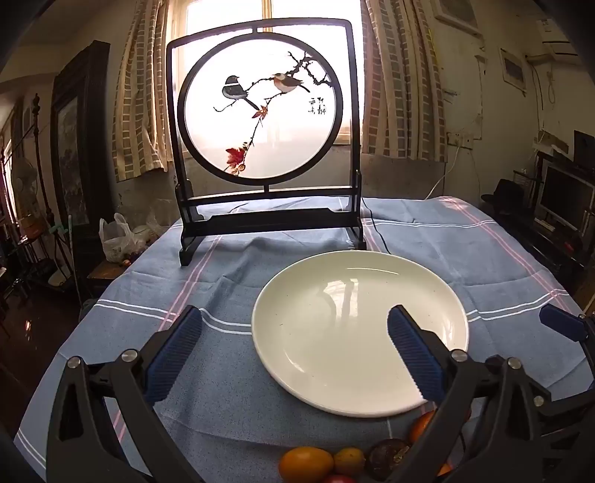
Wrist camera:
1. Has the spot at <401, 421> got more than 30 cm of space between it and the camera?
No.
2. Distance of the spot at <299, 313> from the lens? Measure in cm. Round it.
28 cm.
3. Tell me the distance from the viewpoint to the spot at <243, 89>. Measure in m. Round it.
0.33 m.
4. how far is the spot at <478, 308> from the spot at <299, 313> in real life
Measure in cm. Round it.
27 cm.
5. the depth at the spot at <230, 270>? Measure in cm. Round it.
36 cm.
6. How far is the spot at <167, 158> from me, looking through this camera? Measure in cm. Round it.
103 cm.
